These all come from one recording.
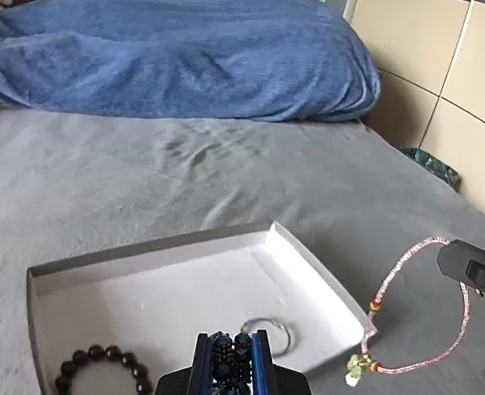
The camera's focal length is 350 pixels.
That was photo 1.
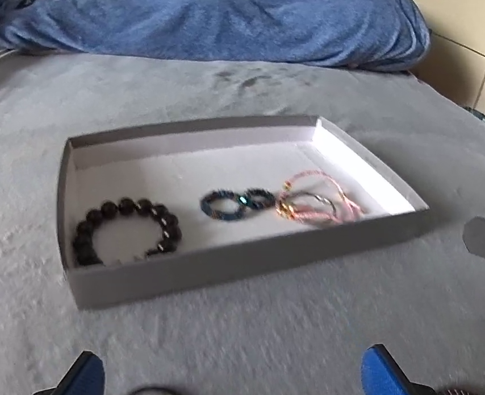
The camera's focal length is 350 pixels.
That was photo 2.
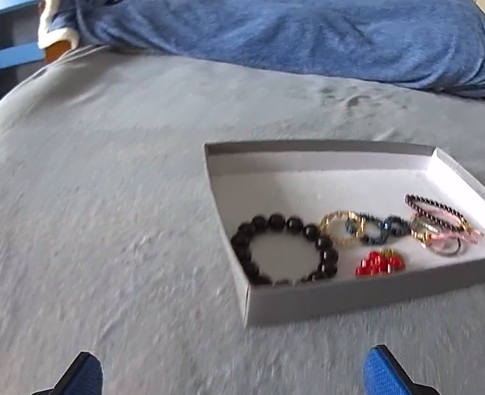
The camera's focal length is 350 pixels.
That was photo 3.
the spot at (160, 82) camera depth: 64 cm.
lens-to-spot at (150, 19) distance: 83 cm.
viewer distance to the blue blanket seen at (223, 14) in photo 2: 85 cm.
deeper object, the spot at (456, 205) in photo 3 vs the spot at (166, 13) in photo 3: The spot at (166, 13) in photo 3.
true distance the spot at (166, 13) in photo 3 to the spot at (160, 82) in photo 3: 35 cm.
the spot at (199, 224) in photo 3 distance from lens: 29 cm.
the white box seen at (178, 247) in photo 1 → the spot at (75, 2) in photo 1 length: 99 cm.
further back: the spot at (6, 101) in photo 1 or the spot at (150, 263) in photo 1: The spot at (6, 101) in photo 1.
